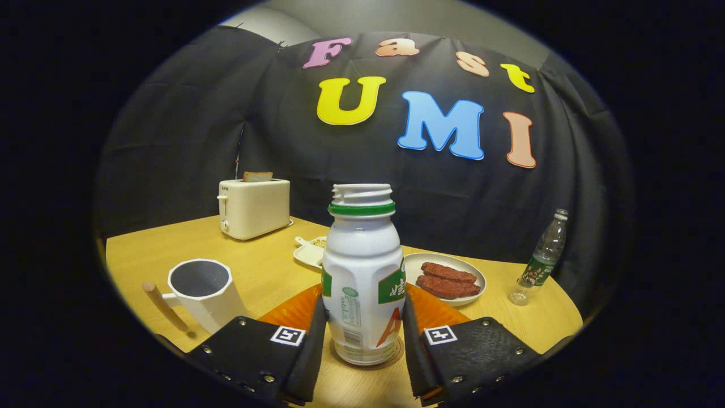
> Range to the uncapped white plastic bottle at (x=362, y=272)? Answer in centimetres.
9.3
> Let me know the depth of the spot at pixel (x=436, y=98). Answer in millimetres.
604
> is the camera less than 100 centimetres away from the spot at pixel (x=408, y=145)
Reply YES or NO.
YES
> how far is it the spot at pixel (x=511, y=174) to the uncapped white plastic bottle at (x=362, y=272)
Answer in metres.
0.798
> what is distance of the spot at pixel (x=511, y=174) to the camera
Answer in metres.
0.583
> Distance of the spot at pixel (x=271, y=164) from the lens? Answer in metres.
0.937
